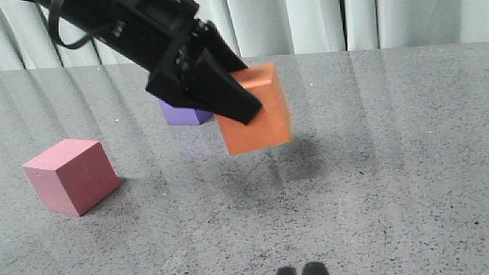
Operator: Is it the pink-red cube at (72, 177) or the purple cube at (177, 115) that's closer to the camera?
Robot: The pink-red cube
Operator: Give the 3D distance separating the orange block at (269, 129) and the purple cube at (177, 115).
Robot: 274 millimeters
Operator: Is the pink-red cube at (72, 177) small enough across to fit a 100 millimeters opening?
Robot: Yes
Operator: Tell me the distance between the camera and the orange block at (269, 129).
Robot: 423 millimeters
